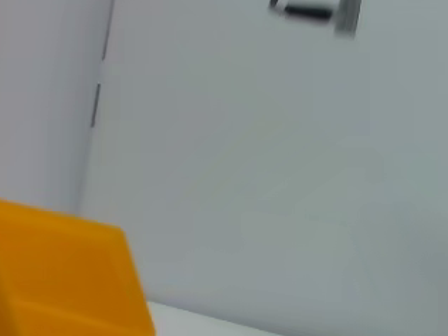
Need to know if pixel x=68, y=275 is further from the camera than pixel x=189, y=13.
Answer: No.
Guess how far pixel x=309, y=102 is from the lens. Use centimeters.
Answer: 82
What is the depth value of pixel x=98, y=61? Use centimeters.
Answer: 87
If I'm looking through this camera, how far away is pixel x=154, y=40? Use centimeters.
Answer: 86
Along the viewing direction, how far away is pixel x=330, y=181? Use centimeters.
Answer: 81
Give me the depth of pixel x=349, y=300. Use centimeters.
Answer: 81
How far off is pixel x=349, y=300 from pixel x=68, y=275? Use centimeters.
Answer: 35
